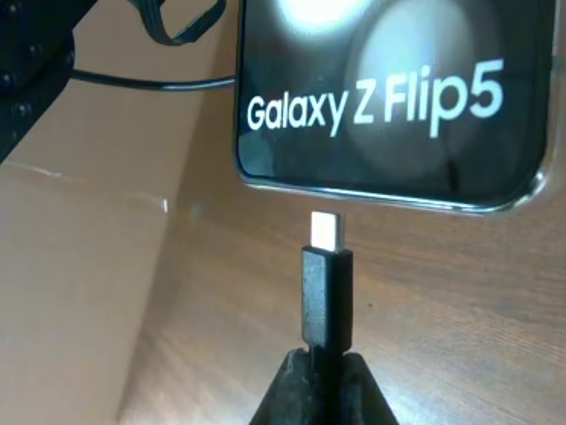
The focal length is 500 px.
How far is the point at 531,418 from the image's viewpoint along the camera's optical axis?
307mm

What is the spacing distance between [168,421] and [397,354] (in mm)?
445

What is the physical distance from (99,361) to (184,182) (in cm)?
33.0

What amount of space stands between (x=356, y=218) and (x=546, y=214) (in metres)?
0.20

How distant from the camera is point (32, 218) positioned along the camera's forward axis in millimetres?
795

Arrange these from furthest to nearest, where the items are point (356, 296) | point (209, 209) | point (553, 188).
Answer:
point (209, 209) > point (356, 296) > point (553, 188)

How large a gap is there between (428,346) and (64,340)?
2.149 feet

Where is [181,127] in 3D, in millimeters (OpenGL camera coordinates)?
(-172, 148, -872)

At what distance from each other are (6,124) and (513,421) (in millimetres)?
331

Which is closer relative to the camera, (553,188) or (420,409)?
(553,188)

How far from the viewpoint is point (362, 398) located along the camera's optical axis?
0.07 meters

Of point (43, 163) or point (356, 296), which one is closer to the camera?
point (356, 296)

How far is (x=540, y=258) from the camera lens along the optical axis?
12.73 inches

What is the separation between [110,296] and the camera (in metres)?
0.86

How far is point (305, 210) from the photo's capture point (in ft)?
1.84

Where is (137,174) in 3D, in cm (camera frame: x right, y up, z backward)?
(-24.0, 6.4, -85.2)

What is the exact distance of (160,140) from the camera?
86.0 cm

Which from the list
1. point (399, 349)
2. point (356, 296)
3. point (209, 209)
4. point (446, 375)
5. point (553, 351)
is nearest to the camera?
point (553, 351)

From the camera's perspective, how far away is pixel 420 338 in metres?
0.39

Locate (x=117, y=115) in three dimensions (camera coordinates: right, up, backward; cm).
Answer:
(-26.4, 15.9, -82.5)

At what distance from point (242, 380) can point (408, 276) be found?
0.27m

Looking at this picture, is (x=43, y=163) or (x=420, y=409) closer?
(x=420, y=409)

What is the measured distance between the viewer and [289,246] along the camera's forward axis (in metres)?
0.57
